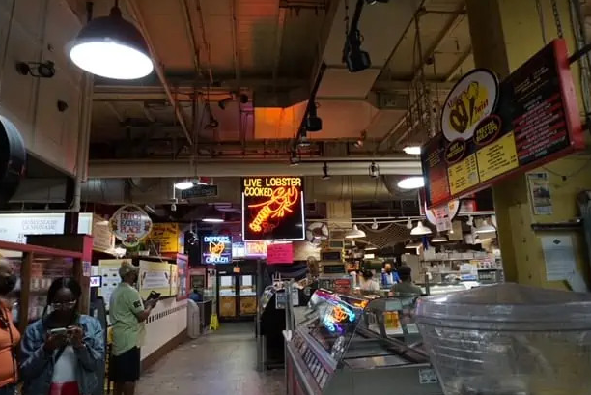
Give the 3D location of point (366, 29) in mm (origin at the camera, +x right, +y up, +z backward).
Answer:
(685, 1623, -3802)

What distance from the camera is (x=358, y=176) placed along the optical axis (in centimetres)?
880

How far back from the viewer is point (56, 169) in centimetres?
373

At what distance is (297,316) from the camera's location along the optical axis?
6358 millimetres

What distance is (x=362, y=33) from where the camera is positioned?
3.86 meters

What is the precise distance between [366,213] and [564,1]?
11319mm

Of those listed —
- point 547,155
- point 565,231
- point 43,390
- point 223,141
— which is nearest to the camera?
point 547,155

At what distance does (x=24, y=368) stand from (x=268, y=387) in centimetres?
421

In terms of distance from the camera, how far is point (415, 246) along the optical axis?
1653 centimetres

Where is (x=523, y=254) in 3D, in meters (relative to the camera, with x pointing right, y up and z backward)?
(1.43, -0.36, -2.47)

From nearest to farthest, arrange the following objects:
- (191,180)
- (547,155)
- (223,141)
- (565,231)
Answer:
(547,155)
(565,231)
(191,180)
(223,141)

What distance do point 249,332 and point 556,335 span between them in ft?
41.6

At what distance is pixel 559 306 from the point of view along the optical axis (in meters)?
0.98

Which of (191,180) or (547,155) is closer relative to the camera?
(547,155)

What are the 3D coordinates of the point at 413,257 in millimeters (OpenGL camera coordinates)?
(4215, -2134, -14053)

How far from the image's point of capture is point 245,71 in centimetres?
585

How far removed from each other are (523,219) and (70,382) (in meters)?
3.43

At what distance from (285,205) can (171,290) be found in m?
5.46

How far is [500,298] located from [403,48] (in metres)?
4.98

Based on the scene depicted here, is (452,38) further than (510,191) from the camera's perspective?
Yes

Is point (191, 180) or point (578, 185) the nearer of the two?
point (578, 185)

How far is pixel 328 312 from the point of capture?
3711mm

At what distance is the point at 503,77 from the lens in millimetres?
2680
